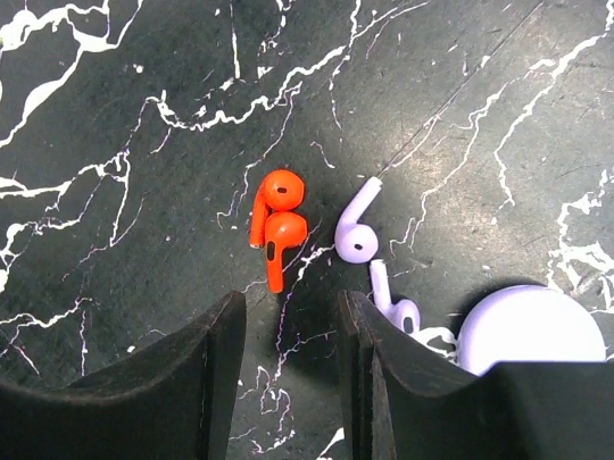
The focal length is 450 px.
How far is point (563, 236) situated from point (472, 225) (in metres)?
0.033

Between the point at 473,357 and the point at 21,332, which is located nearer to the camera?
the point at 473,357

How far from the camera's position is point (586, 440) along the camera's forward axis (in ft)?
0.099

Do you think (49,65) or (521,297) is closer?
(521,297)

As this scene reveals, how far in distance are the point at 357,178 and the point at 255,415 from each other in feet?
0.356

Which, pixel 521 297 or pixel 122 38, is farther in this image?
pixel 122 38

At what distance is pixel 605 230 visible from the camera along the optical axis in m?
0.162

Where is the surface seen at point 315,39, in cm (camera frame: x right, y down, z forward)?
(0.3, -7.3, 17.4)

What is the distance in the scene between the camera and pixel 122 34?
186 millimetres

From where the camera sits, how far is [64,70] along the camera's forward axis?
0.191m

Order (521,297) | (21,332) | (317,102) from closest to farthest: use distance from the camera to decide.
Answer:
(521,297)
(317,102)
(21,332)

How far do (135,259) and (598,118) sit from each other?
189 millimetres

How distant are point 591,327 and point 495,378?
0.140 m

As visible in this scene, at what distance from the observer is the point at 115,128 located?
0.189 m

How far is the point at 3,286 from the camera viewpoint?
204 millimetres

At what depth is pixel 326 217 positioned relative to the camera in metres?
0.178

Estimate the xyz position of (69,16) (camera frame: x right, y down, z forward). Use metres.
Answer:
(-0.098, -0.089, 0.189)

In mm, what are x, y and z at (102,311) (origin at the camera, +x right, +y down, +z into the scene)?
(-90, 36, 196)

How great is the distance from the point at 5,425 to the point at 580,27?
0.194 metres

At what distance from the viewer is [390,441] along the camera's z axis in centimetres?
6.4

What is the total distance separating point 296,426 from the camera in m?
0.186

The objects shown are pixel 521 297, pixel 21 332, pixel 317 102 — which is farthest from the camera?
pixel 21 332

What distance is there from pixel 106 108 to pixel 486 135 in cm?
15.3
